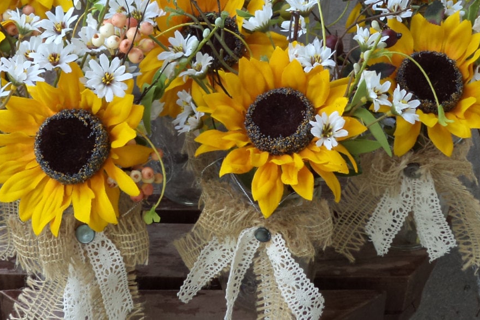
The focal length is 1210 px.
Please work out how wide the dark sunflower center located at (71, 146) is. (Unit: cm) About 5.6 centimetres.
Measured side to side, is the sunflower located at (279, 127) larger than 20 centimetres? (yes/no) no
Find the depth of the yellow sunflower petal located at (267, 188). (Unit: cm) Around 90.6 centimetres.
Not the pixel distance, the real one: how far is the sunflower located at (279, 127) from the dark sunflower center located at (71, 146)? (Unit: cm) I'd say 15.7 centimetres.
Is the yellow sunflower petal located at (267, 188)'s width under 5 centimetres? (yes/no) yes
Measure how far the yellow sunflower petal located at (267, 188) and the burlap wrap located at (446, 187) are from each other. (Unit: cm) About 20.2 centimetres, straight-line.
